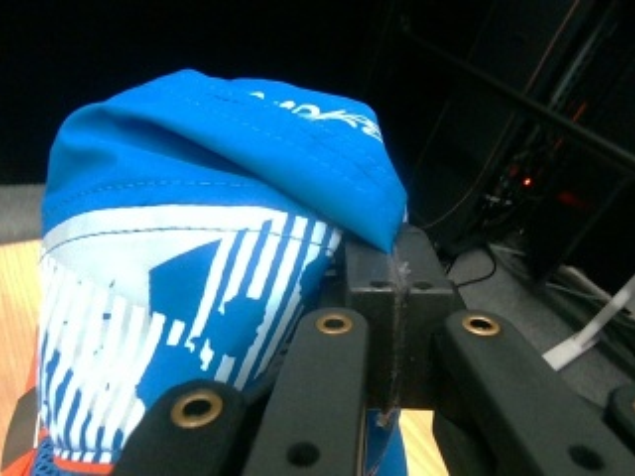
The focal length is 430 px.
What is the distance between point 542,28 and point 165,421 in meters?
1.447

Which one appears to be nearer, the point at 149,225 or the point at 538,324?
the point at 149,225

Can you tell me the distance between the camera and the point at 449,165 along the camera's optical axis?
1.506 m

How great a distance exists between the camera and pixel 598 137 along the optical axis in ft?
3.043

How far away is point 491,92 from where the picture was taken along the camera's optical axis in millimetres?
1102

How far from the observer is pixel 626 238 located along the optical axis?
4.887ft

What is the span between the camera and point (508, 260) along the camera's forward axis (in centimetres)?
194.5

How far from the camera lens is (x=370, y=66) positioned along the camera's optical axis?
1.400m

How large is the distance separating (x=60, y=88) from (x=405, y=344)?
1.431 meters

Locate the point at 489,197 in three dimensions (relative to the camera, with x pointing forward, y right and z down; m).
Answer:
(1.725, 0.701, -0.166)

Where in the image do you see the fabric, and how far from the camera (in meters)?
(217, 217), 0.090 meters

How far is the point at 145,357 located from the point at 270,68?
1.425 metres

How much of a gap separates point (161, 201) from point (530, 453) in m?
0.078

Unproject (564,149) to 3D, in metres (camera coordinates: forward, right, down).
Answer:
(1.781, 1.054, -0.377)

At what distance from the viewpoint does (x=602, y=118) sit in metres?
1.610

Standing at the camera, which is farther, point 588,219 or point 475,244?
point 475,244

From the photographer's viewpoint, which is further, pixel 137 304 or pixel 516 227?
pixel 516 227

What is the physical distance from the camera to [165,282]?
8.8cm
